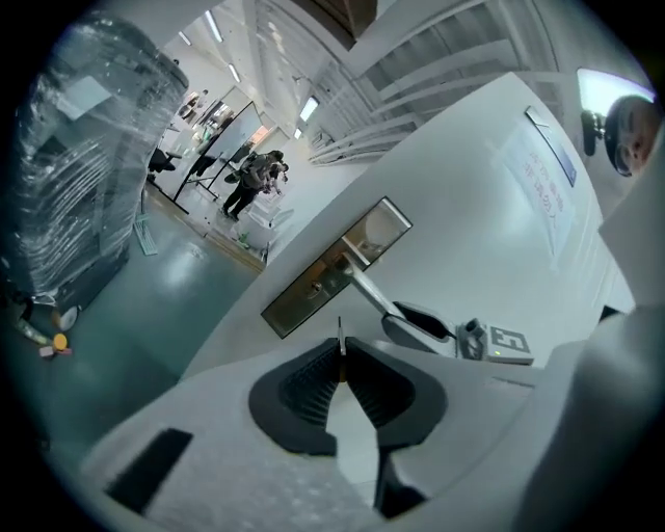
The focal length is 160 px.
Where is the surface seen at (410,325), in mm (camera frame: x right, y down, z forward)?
(95, 76, 177)

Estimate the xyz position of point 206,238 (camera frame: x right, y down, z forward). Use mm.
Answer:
(-1573, -321, 1589)

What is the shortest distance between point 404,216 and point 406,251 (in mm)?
60

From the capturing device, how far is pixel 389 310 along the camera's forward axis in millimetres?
205

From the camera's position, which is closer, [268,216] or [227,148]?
[227,148]

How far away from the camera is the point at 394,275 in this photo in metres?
0.259

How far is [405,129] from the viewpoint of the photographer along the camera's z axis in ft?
4.218

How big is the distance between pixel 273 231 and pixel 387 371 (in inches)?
124.98

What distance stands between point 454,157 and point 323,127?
407.2cm

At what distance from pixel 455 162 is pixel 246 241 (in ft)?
10.070

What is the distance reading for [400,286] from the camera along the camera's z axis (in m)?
0.259

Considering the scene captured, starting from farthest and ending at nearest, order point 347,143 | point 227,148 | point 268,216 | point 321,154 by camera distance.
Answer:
point 321,154 → point 268,216 → point 347,143 → point 227,148

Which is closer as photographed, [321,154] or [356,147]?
[356,147]

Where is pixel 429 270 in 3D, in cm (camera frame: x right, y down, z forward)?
(16.5, 1.0, 24.9)

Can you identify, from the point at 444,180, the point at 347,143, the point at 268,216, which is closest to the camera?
the point at 444,180

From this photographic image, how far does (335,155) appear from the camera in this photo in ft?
10.474

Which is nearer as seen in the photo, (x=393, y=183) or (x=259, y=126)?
(x=393, y=183)

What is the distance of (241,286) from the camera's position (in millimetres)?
1579

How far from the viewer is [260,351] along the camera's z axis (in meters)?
0.309

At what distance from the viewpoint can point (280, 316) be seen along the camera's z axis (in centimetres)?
28.6

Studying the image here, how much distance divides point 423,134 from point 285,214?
3343 mm

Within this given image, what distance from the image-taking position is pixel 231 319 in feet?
1.022

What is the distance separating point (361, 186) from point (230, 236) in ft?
8.884
